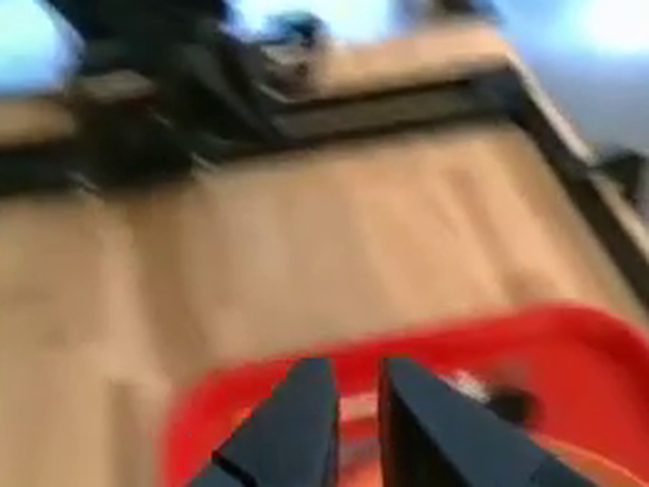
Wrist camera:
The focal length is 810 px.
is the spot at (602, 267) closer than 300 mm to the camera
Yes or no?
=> No
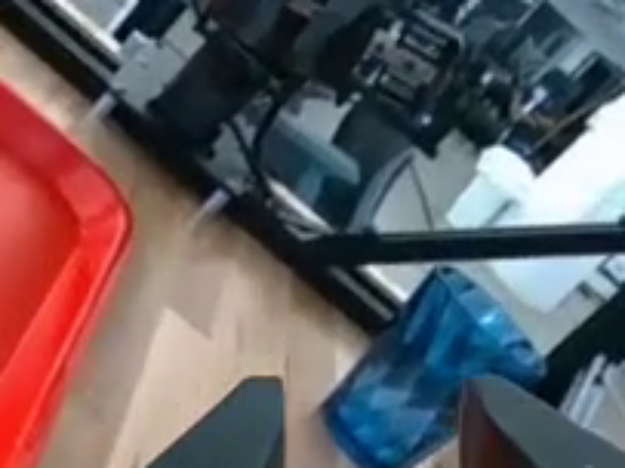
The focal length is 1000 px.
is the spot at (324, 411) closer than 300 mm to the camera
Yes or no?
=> No
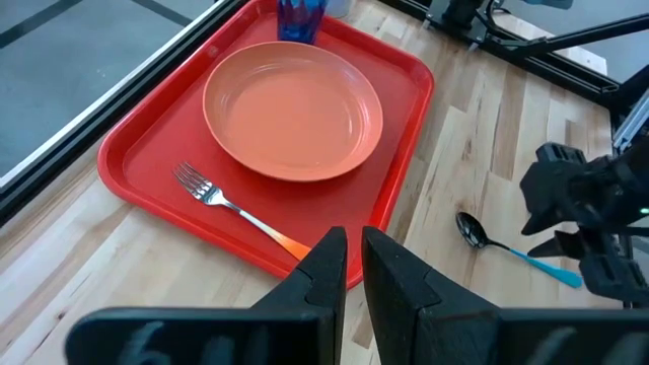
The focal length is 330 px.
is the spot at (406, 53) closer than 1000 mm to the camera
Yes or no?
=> Yes
